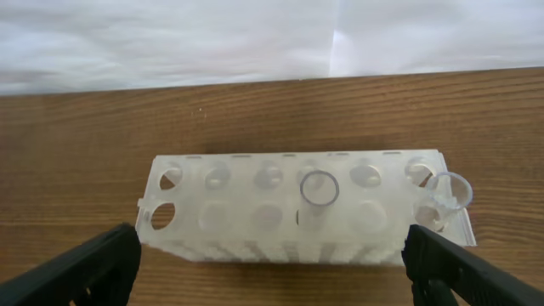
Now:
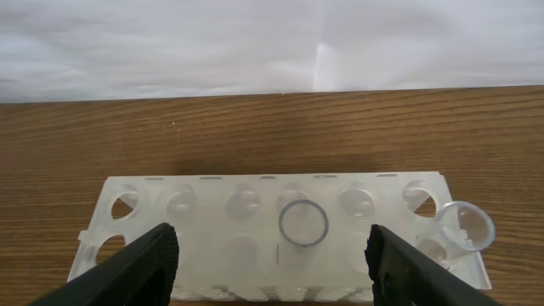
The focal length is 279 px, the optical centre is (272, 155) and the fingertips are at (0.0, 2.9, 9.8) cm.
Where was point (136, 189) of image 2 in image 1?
[179, 166]
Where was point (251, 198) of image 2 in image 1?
[275, 173]
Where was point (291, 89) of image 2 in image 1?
[309, 75]
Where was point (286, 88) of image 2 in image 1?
[304, 74]
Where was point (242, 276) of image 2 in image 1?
[268, 235]
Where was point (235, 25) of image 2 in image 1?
[256, 17]
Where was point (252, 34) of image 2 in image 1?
[271, 25]
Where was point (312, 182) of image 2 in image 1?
[327, 159]
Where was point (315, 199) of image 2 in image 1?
[329, 172]
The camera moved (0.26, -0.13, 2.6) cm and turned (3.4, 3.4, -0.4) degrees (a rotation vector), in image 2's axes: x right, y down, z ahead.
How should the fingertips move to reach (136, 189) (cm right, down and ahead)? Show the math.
Match in image 1: (179, 166)
Lens distortion: small
Without the rotation = (179, 166) rotated by (-3.4, -3.4, 0.4) degrees = (160, 182)
Disparity in x = 160 - 136 = 24 px
Pixels from centre = 160 - 272 = -112 px
Depth = (focal length * move right - pixels from centre * move ahead) / disparity = (279 * 0.26 - (-112) * 2.6) / 24 = (72.54 - (-291.2)) / 24 = 363.74 / 24 = 15.2 cm
Right of the camera = (x - centre x) * depth / focal length = (136 - 272) * 15.2 / 279 = -7.4 cm
Down from the camera = (y - centre y) * depth / focal length = (189 - 155) * 15.2 / 279 = 1.9 cm
Offset = (right, down, depth) - fingertips = (-7.4, 1.9, 15.2) - (0.0, 2.9, 9.8) = (-7.4, -1.0, 5.4) cm
If I closed now, would that point be between the fingertips? no
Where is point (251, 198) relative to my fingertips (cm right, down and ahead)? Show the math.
Match in image 1: (275, 173)
Lens distortion: small
Without the rotation = (275, 173) rotated by (-3.4, -3.4, 0.4) degrees = (258, 190)
Disparity in y = 190 - 198 = -8 px, too small to triangulate
Depth by eye ~ 14.0 cm
Right of the camera = (x - centre x) * depth / focal length = (251 - 272) * 14.0 / 279 = -1.1 cm
Down from the camera = (y - centre y) * depth / focal length = (198 - 155) * 14.0 / 279 = 2.2 cm
Offset = (right, down, depth) - fingertips = (-1.1, 2.2, 14.0) - (0.0, 2.9, 9.8) = (-1.1, -0.7, 4.2) cm
If I closed now, would that point be between the fingertips? no
